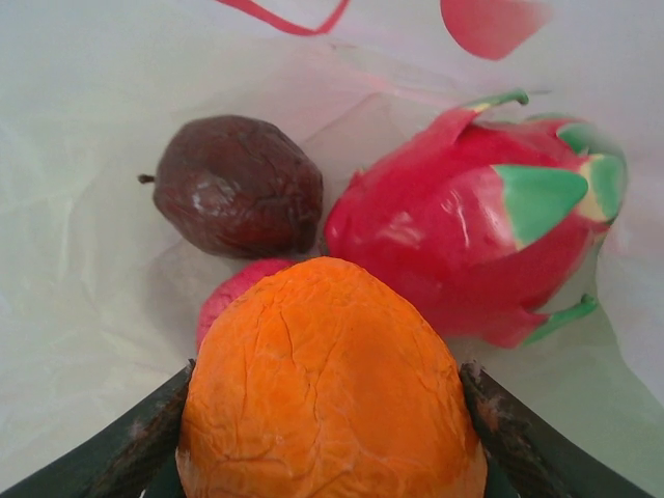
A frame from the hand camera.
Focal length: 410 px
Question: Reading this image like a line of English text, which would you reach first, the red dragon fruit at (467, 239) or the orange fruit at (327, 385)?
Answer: The orange fruit

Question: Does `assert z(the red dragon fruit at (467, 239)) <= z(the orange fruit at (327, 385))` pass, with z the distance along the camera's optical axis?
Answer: No

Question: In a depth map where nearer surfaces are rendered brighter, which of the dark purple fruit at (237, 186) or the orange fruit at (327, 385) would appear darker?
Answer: The dark purple fruit

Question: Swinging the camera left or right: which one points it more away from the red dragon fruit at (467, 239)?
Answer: Left

